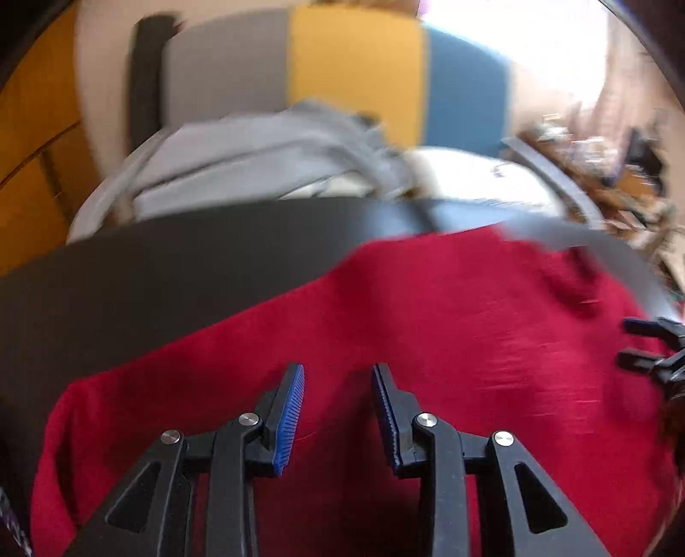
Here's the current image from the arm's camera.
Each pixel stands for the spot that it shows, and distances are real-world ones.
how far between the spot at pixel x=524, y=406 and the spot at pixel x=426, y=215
23.1 cm.
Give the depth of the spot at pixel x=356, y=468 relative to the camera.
9.6 cm.
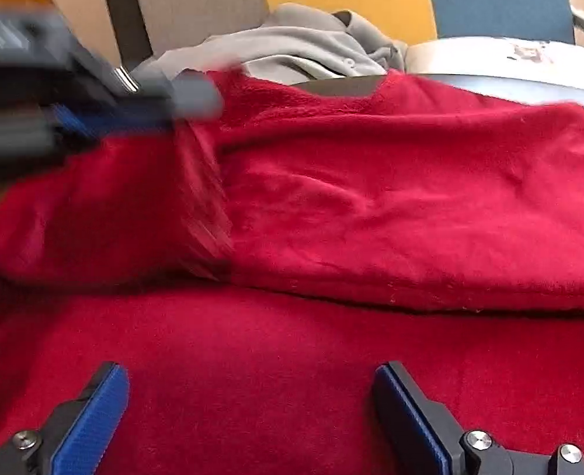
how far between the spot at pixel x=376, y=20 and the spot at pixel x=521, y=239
76.6 cm.
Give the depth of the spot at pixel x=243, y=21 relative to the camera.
78.8 cm.
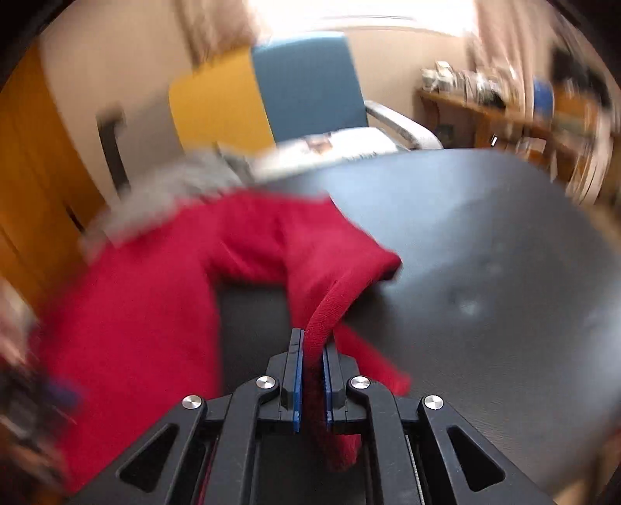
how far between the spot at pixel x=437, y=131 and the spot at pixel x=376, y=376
129.6 cm.
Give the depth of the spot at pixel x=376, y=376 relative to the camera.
15.9 cm.
